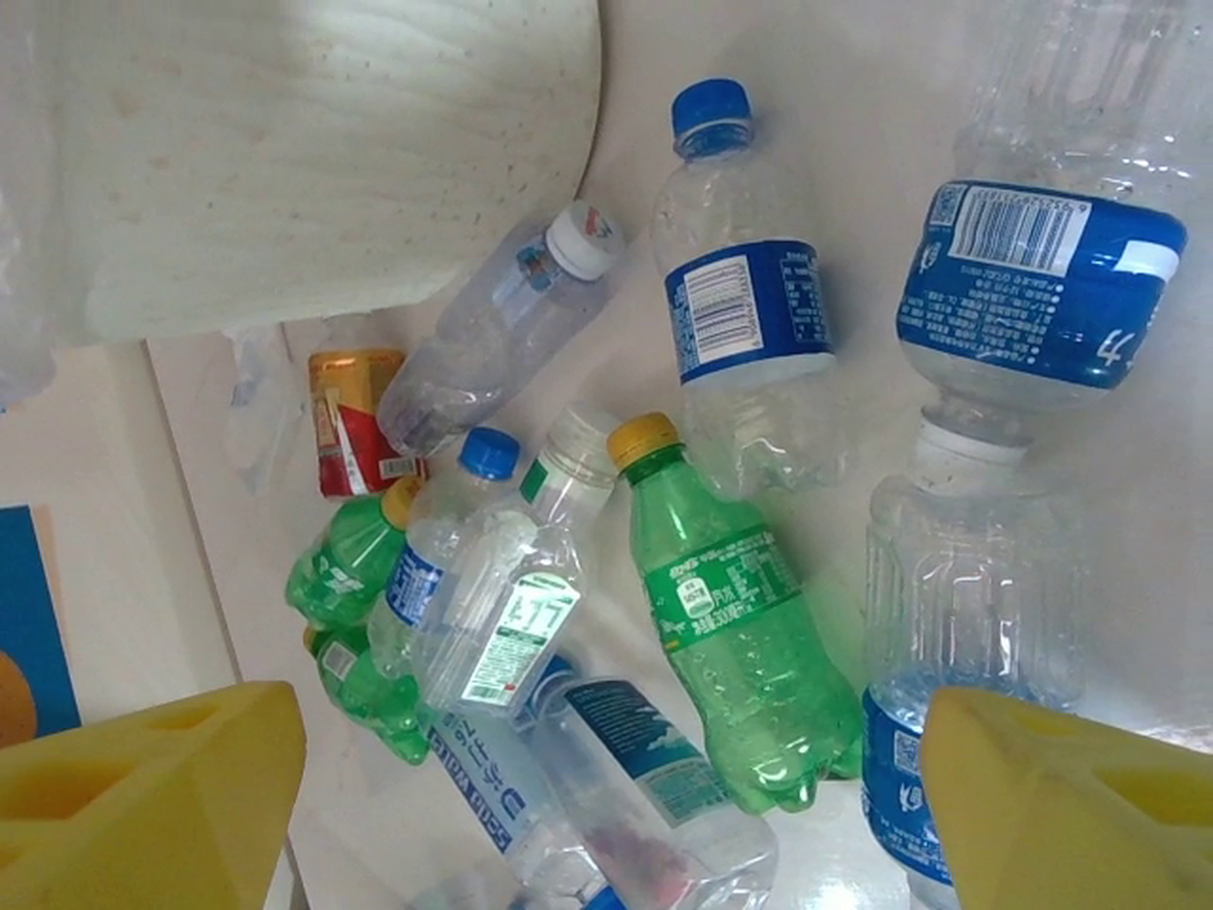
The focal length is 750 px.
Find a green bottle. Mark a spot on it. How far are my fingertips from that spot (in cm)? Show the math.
Where the fingertips would meet: at (613, 721), depth ~ 9.4 cm
Green bottle: at (778, 706), depth ~ 27.0 cm
Ahead = object depth - fingertip depth = 27.0 - 9.4 = 17.6 cm
Right of the fingertips ~ 6.2 cm
Down from the fingertips ~ 5.8 cm
Straight-line distance = sqrt(ahead**2 + right**2 + down**2) = sqrt(17.6**2 + 6.2**2 + 5.8**2) = 19.5 cm
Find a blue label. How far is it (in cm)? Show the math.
Position in the image: (743, 302)
Opposite edges: (672, 322), (819, 291)
Size in the image = sqrt((819 - 672)**2 + (322 - 291)**2) = 150 px
Real size ~ 5.2 cm
Distance = focal length * real size / size in the image = 750 * 5.2 / 150 = 26.0 cm
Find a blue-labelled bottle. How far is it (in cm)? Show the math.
Position in the image: (734, 251)
Opposite edges: (710, 80), (771, 485)
Size in the image = sqrt((771 - 710)**2 + (485 - 80)**2) = 410 px
Real size ~ 15.3 cm
Distance = focal length * real size / size in the image = 750 * 15.3 / 410 = 28.0 cm
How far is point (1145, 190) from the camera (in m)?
0.179
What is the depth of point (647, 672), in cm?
37.5
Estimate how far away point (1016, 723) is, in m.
0.081
